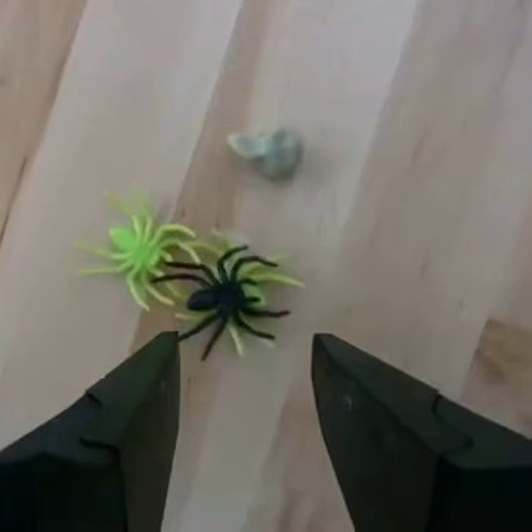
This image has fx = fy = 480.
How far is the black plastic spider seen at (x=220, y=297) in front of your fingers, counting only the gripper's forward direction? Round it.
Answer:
0.02 metres
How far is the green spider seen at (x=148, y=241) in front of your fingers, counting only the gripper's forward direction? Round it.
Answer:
0.03 metres
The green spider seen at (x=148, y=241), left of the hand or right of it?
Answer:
left
